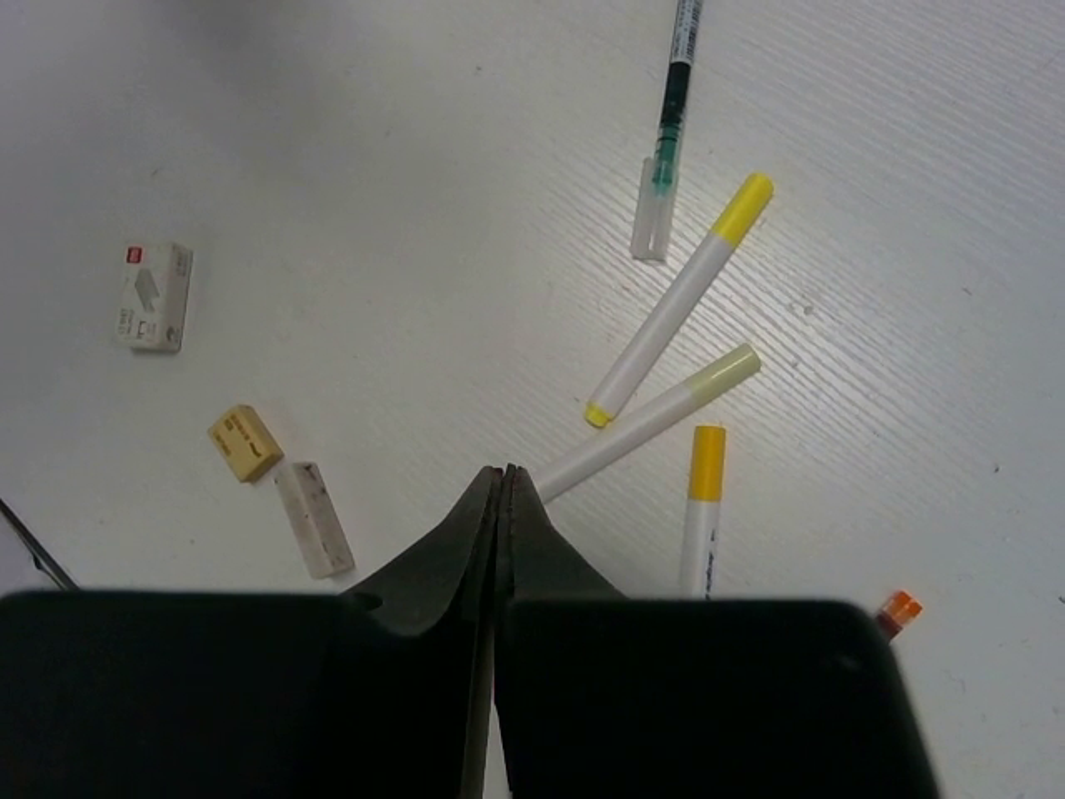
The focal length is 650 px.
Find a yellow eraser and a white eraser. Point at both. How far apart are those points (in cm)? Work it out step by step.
Yellow eraser: pixel (238, 433), depth: about 31.5 cm
White eraser: pixel (308, 506), depth: about 29.7 cm
Gap across the image: about 5.2 cm
Depth gap = 31.5 - 29.7 = 1.8 cm
Distance = sqrt(gap across the image^2 + depth gap^2) = sqrt(5.2^2 + 1.8^2) = 5.5 cm
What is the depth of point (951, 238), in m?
0.25
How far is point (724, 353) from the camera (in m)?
0.27
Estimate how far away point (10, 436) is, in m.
0.37
